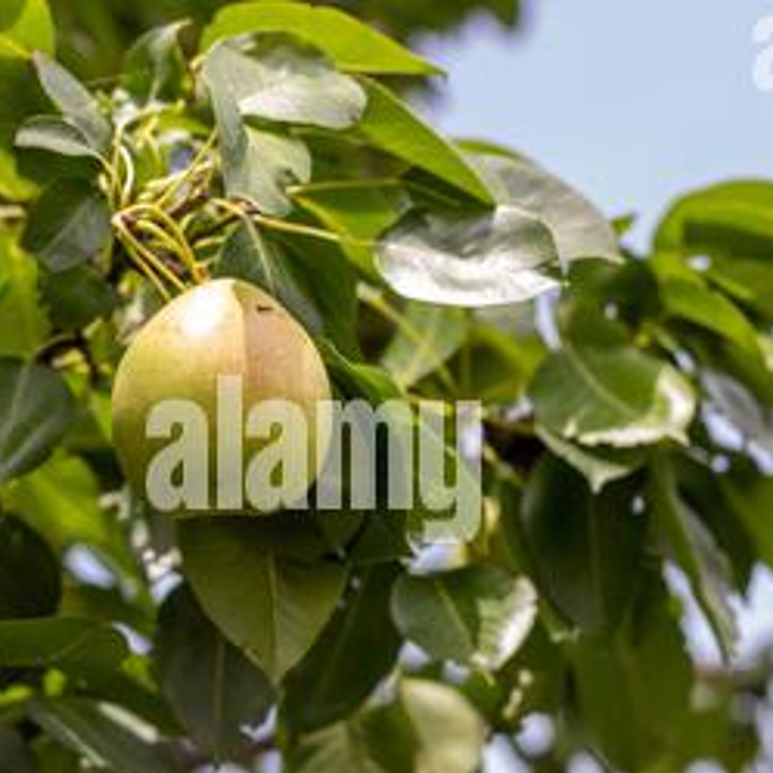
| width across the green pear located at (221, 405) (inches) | 2.2 |
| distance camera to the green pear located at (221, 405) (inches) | 27.8 |
